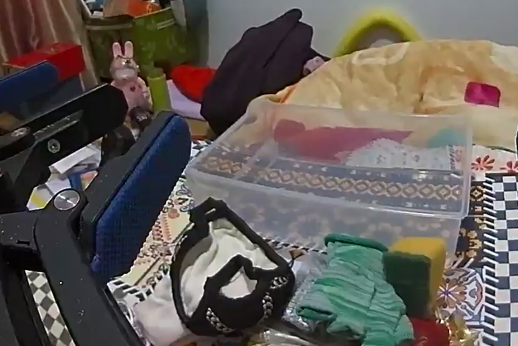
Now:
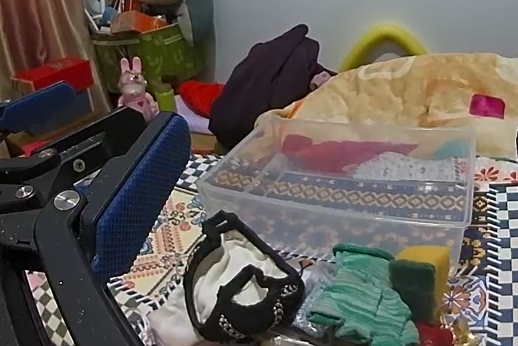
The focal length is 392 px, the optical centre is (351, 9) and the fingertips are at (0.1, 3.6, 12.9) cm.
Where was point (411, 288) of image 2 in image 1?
[406, 282]
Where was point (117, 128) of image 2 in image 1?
[94, 106]
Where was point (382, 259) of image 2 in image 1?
[376, 250]
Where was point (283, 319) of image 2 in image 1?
[272, 312]
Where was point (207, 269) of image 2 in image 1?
[195, 259]
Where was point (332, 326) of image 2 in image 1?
[323, 321]
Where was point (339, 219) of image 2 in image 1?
[331, 208]
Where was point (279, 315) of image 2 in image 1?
[268, 309]
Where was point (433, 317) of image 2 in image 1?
[427, 312]
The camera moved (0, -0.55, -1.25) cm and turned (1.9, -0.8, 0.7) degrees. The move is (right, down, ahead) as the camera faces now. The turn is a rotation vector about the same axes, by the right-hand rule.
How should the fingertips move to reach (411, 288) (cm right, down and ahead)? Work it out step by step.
Match in image 1: (406, 282)
Lens distortion: too large to triangulate
Depth ≈ 22.8 cm
Right of the camera ≈ 4.4 cm
Down from the camera ≈ 20.2 cm
Offset = (right, down, depth) − fingertips = (4.4, 20.2, 22.8) − (0.1, 3.6, 12.9) = (4.3, 16.6, 9.9) cm
If I closed now, would that point be between the fingertips? no
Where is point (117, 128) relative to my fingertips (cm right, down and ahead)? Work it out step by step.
Match in image 1: (94, 106)
Lens distortion: too large to triangulate
Depth ≈ 13.1 cm
Right of the camera ≈ -9.4 cm
Down from the camera ≈ 4.8 cm
Offset = (right, down, depth) − fingertips = (-9.4, 4.8, 13.1) − (0.1, 3.6, 12.9) = (-9.5, 1.2, 0.2) cm
If I closed now, would that point be between the fingertips? no
